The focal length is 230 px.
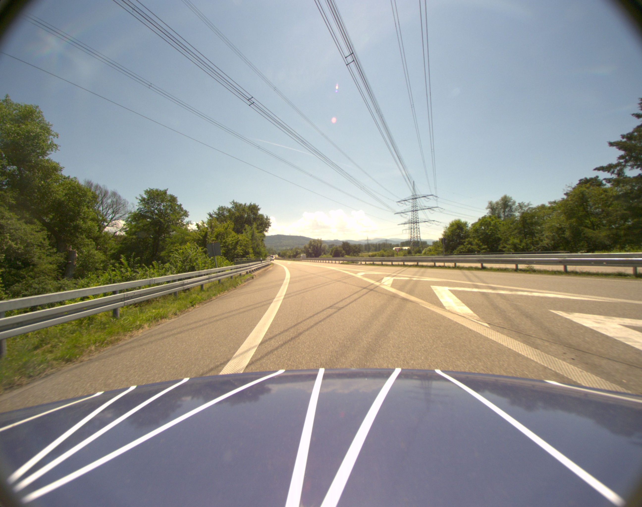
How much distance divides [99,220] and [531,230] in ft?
261

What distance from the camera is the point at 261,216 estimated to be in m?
55.3

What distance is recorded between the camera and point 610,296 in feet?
20.1

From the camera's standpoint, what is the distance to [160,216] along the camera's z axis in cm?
4203

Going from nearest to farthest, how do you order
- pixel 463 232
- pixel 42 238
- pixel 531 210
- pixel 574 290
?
pixel 574 290, pixel 42 238, pixel 531 210, pixel 463 232

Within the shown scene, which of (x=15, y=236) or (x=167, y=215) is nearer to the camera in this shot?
(x=15, y=236)

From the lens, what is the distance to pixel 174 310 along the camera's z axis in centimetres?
675

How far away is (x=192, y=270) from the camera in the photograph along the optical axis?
13104mm

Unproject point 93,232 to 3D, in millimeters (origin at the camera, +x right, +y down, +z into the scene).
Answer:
(-34665, -3600, 34142)

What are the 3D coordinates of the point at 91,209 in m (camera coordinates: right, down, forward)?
(-42.42, -8.52, 41.38)

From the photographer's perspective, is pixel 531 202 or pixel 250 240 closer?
pixel 250 240

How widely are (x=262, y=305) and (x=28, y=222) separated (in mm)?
45101

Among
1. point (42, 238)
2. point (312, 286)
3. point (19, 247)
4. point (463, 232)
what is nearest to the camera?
point (312, 286)

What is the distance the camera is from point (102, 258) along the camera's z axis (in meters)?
33.5

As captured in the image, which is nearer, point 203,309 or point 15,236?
point 203,309

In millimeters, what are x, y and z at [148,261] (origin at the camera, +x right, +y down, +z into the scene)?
(-29788, 986, 38775)

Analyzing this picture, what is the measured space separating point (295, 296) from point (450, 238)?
2191 inches

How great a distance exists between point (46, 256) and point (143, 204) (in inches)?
654

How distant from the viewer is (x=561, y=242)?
3565 cm

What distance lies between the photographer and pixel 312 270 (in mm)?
23050

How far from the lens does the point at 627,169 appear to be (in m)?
25.7

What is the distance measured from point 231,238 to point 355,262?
19817 mm

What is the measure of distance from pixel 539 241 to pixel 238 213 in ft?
191
